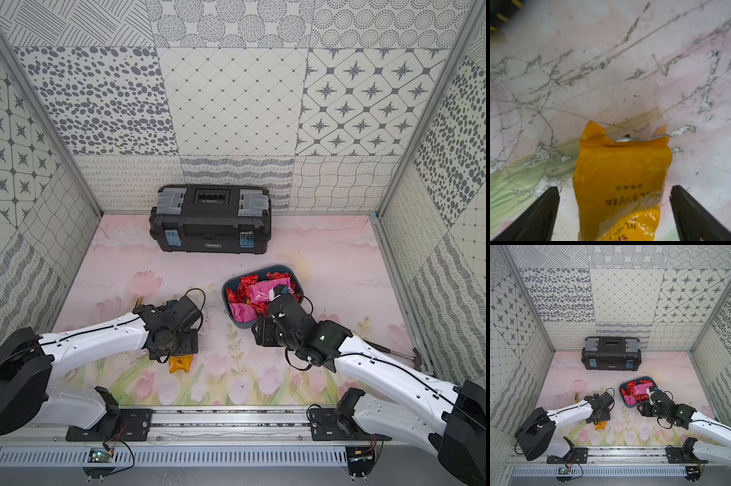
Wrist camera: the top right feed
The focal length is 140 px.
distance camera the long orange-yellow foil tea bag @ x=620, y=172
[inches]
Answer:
~2.9 inches
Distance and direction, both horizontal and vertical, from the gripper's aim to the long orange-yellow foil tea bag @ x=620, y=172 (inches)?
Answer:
0.1 inches right, then 1.1 inches up
